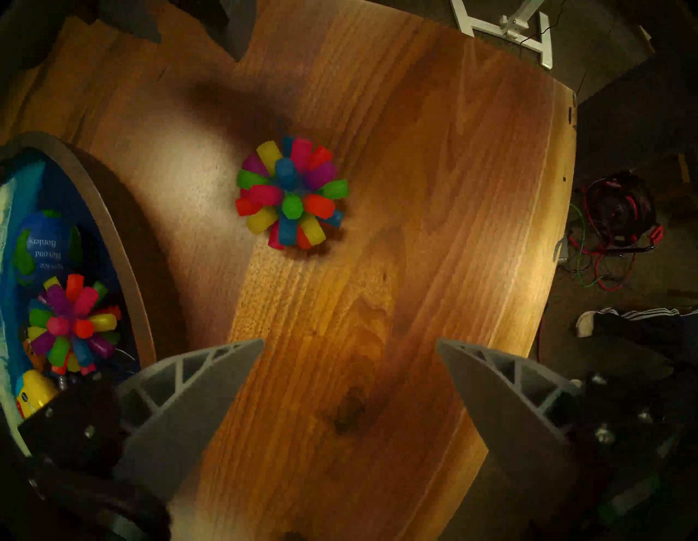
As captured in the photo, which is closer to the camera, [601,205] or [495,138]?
[495,138]

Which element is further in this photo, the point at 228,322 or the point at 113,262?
the point at 228,322

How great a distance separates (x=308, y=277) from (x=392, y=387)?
0.117 m

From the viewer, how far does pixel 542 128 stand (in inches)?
8.84

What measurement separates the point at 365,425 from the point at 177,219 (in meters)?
0.235

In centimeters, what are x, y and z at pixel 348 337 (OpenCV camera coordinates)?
(0.1, 5.4, 21.7)

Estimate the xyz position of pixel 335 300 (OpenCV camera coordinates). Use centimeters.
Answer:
(-1.0, 2.4, 21.6)

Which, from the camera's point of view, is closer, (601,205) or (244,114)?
(244,114)

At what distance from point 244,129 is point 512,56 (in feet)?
0.900

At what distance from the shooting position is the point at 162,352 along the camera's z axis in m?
0.171

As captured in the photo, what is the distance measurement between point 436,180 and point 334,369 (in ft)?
0.592

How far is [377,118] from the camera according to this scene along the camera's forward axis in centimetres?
21.5

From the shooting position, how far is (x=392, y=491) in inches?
8.74

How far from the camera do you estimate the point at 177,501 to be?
0.209m

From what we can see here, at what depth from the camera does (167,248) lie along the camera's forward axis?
0.206 meters

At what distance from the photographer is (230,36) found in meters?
0.117

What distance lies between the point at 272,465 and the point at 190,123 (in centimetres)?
30.7

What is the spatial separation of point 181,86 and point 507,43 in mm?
1459

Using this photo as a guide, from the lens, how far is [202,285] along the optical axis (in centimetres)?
20.8

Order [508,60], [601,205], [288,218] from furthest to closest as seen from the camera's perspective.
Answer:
[601,205] → [508,60] → [288,218]

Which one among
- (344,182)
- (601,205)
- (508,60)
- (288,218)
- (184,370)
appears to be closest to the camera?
(184,370)

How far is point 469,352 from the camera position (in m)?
0.088

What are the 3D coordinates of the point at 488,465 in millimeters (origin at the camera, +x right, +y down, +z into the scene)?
(610, 841, 1010)
